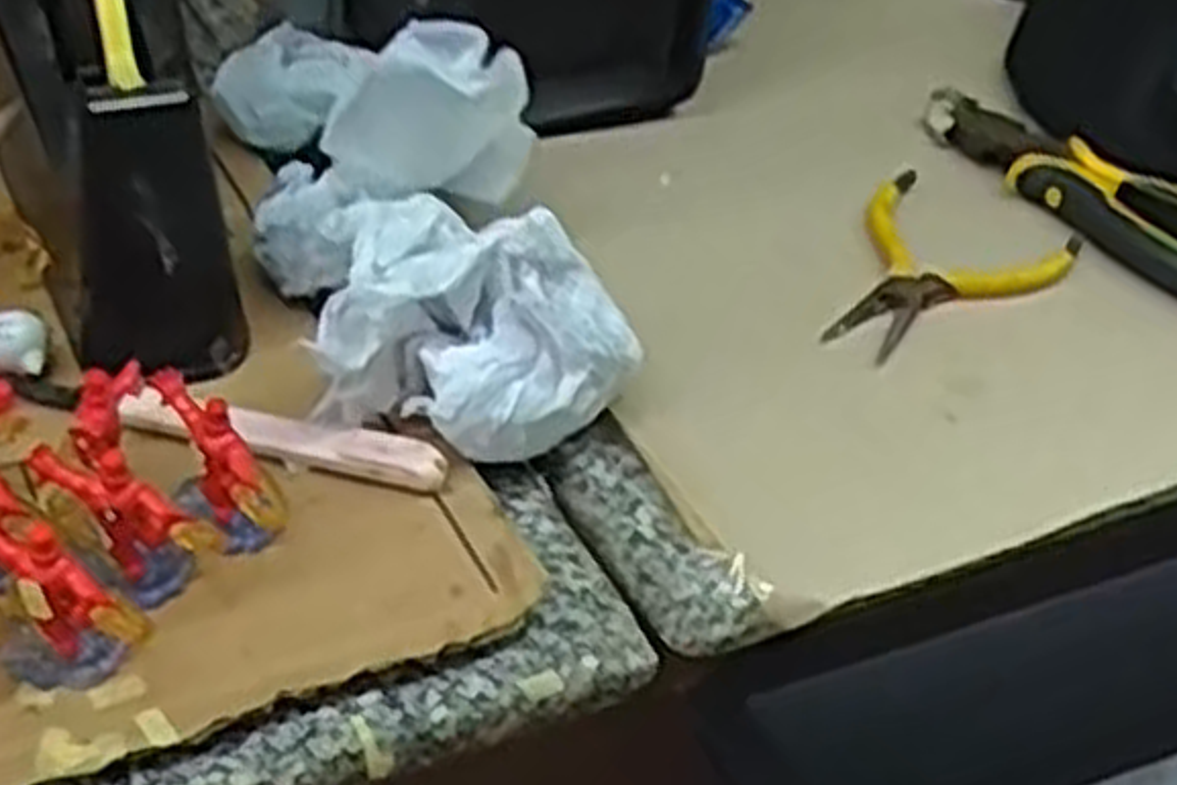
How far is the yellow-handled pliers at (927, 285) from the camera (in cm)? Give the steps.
Edges: (873, 193), (1068, 275)
Real size across the line of sight: about 8.2 cm
Apparent size = sqrt((1068 - 873)^2 + (275 - 193)^2) = 212 px
Focal length: about 1560 px
Distance from the camera = focal length * real size / apparent size = 1560 * 8.2 / 212 = 60.3 cm
